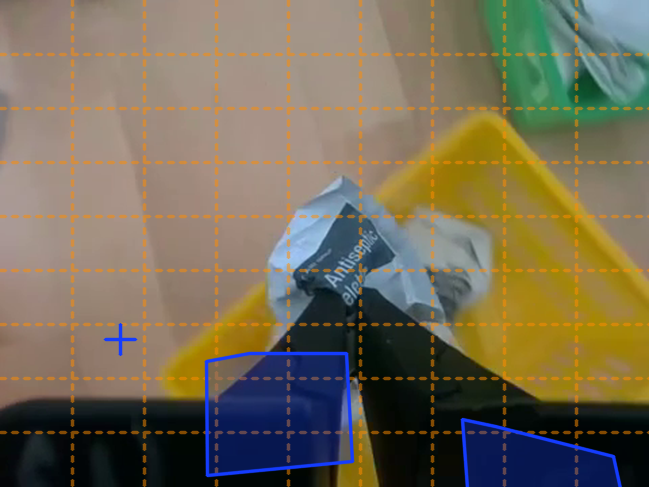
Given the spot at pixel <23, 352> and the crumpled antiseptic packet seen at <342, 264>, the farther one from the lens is the spot at pixel <23, 352>.
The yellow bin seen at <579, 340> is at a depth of 18.5 cm.
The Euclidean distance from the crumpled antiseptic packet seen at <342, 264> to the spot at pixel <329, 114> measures 12.7 cm.
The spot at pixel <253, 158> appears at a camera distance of 21.3 cm.
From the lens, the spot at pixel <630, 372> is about 15.6 cm away.
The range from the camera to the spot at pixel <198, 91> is 21.7 cm.
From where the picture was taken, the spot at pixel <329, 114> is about 21.6 cm away.
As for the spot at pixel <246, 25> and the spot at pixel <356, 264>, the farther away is the spot at pixel <246, 25>.
